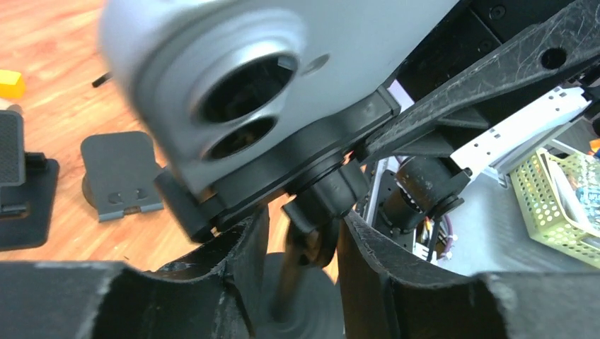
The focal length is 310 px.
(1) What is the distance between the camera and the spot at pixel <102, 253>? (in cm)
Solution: About 33.3 centimetres.
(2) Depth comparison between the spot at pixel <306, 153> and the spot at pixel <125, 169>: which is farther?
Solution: The spot at pixel <125, 169>.
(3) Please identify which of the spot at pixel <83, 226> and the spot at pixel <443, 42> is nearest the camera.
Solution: The spot at pixel <443, 42>.
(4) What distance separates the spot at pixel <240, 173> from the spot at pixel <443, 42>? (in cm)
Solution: About 12.8 centimetres.
